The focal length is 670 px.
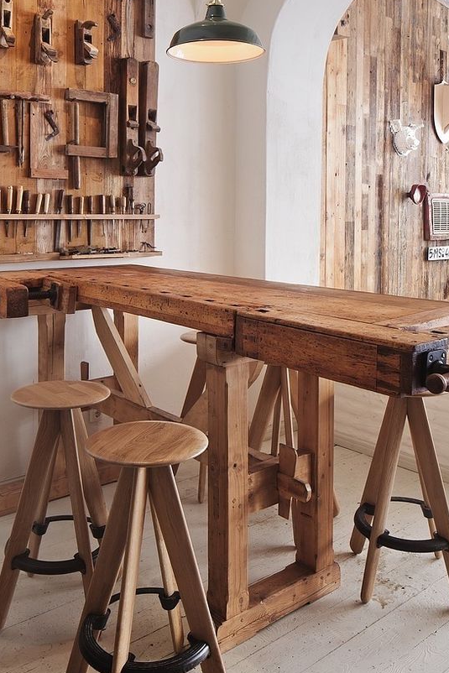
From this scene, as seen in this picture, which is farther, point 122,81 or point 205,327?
point 122,81

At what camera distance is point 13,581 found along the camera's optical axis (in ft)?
6.55

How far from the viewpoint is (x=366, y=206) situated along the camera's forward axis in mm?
4455

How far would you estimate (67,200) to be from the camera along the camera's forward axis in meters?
3.07

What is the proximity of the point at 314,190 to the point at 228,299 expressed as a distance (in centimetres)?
198

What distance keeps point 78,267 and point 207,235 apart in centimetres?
80

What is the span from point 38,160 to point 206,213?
1.00 m

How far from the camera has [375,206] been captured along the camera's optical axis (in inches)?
179

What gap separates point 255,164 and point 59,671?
102 inches

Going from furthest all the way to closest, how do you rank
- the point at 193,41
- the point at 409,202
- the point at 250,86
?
the point at 409,202, the point at 250,86, the point at 193,41

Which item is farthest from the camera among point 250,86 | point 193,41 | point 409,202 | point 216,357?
point 409,202

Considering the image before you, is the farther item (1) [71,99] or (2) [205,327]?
(1) [71,99]

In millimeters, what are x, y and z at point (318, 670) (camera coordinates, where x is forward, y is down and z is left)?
(1882, 934, -263)

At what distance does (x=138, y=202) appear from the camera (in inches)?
131

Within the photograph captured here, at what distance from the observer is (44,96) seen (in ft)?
9.59

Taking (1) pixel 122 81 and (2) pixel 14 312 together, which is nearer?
(2) pixel 14 312

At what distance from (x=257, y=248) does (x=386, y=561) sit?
178 cm

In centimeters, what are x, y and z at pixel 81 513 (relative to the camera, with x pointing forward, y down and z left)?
(204, 54, 44)

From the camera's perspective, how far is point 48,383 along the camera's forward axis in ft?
7.13

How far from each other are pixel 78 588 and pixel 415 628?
110 cm

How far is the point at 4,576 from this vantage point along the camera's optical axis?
200 cm

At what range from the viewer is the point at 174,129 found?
135 inches

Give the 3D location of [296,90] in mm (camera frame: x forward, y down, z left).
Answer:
(3574, -1316, -385)
